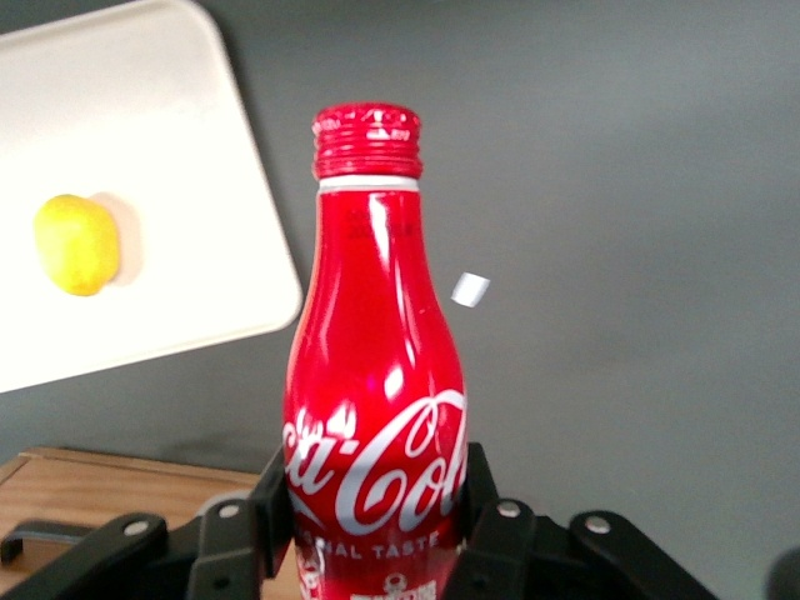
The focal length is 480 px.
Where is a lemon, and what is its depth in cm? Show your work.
Location: (76, 234)
Endpoints: (71, 195), (84, 295)
Size in the image = √((84 − 71)² + (295 − 195)²) = 101 px
Real size ≈ 7.9 cm
Distance from the camera = focal length × real size / size in the image = 480 × 7.9 / 101 = 37.5 cm
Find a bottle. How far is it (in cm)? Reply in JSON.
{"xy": [376, 400], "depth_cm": 10.8}
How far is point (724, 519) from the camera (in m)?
0.518
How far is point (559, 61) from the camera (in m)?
0.371
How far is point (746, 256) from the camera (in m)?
0.424
